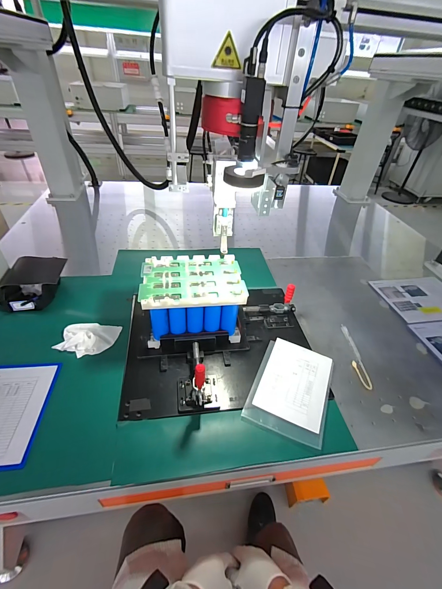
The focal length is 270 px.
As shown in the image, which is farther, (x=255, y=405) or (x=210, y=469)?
(x=255, y=405)

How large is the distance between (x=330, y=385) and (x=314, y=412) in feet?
0.289

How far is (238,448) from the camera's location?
1.804ft

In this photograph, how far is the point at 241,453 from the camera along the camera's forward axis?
546 mm

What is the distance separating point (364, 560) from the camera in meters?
1.092

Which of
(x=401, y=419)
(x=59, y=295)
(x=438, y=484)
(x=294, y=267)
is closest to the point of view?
(x=401, y=419)

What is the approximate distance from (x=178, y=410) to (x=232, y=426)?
118mm

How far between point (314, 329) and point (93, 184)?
4.561 feet

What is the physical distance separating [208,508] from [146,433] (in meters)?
0.716

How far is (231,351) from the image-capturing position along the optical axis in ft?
2.300

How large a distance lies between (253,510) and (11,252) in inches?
54.03

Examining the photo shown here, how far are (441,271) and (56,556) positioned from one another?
172.6 centimetres

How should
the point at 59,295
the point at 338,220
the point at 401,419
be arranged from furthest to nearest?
the point at 338,220
the point at 59,295
the point at 401,419

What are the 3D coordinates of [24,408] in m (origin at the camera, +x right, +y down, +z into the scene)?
(-0.401, 0.233, 0.559)

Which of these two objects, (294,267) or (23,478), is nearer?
(23,478)

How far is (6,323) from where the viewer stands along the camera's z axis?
708 mm

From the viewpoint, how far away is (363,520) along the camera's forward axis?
1157 millimetres

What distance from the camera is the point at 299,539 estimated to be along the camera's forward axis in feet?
3.449

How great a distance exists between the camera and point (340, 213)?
164.7 centimetres

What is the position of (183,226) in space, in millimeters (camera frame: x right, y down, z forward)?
(-169, -304, 1228)

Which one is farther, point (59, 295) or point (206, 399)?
point (59, 295)

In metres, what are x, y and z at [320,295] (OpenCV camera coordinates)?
(0.323, 0.004, 0.894)

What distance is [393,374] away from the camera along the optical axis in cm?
69.4
